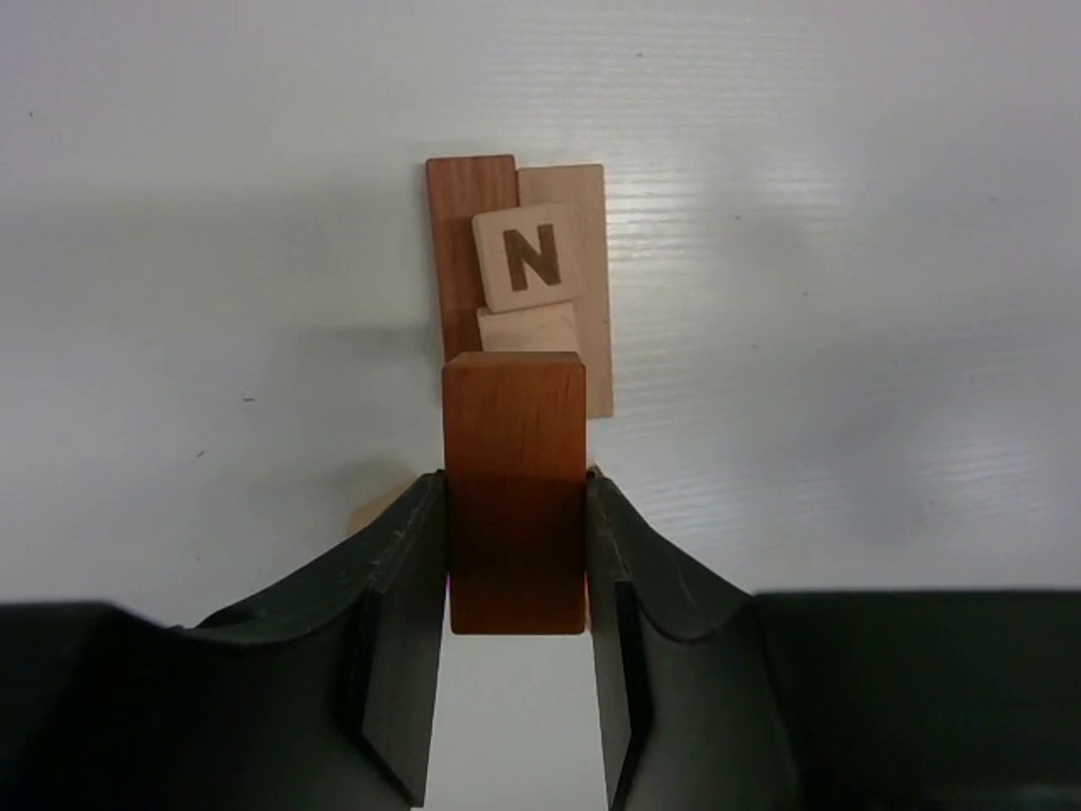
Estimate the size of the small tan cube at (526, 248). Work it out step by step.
True size ≈ 2.9 cm
Edge pixels: (520, 208), (537, 307)
Size in the image = sqrt((537 - 520)^2 + (307 - 208)^2) = 100 px
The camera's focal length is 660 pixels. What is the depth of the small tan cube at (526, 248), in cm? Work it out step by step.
Depth = focal length * true size / size in the image = 660 * 2.9 / 100 = 19.1 cm
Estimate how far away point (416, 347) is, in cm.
24.4
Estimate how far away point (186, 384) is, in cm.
23.7
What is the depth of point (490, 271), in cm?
19.9
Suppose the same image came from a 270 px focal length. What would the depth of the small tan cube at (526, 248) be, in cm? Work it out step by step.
Depth = focal length * true size / size in the image = 270 * 2.9 / 100 = 7.8 cm
